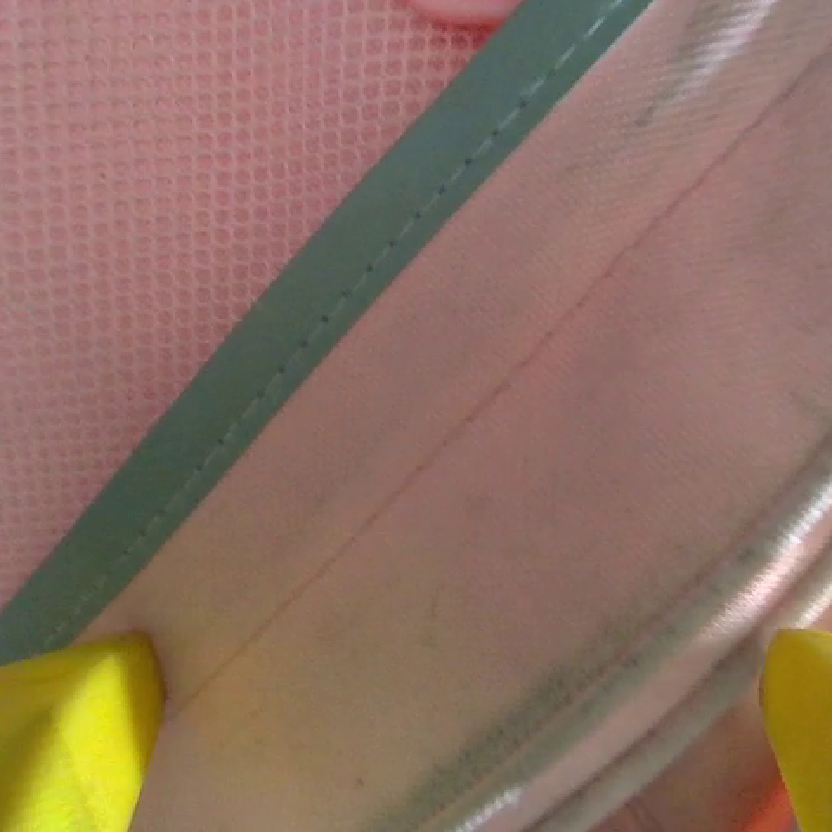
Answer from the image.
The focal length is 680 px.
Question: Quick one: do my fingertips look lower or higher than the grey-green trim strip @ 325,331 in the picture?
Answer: In the picture, the fingertips appear lower than the grey-green trim strip @ 325,331.

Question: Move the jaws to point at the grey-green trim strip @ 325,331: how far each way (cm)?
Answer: That's 1.8 centimetres left and 4.3 centimetres up.

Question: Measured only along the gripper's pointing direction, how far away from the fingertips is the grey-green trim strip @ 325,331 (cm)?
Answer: Close to 1.7 centimetres.

